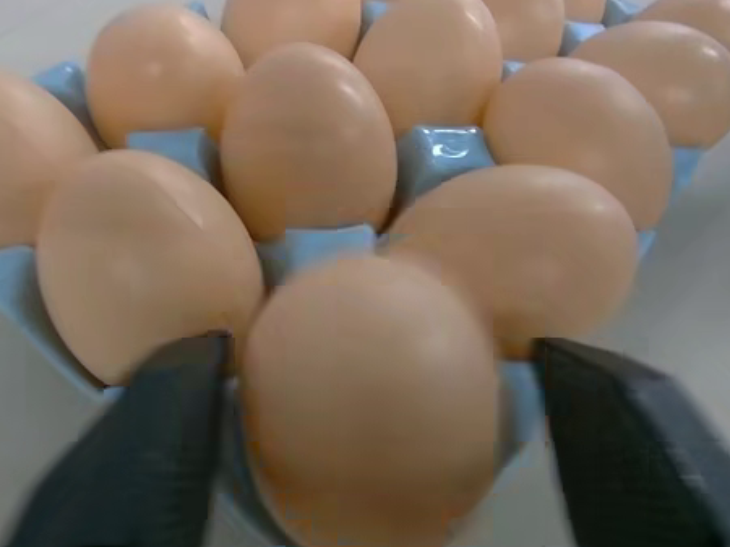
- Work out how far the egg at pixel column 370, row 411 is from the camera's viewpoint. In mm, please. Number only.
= 81
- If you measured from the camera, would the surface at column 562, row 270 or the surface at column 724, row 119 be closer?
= surface at column 562, row 270
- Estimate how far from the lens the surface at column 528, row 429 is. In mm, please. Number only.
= 103
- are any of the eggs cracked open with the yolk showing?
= no, none that i can see
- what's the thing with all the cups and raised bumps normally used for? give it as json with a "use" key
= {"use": "holding and protecting eggs"}
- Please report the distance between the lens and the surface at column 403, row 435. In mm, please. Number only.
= 80
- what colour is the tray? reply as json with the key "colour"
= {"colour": "light blue"}
